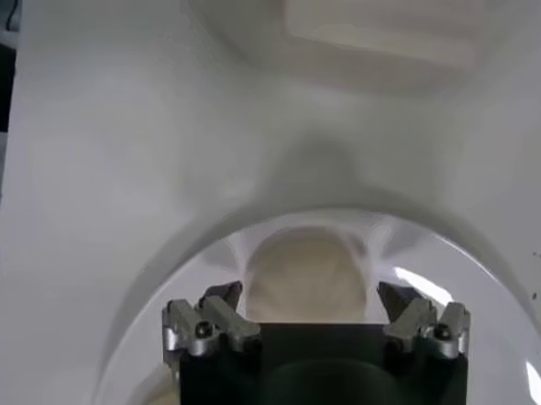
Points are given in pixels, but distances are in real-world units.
The direct distance between the point at (299, 378) and the point at (366, 297) works out to 132 millimetres.
The distance between the lens and the point at (299, 378) is 128 millimetres.
The point at (132, 30) appears at a camera distance of 281 millimetres.
The point at (366, 297) is at a depth of 248 millimetres.
The camera is separated from the point at (314, 31) by 283 millimetres.
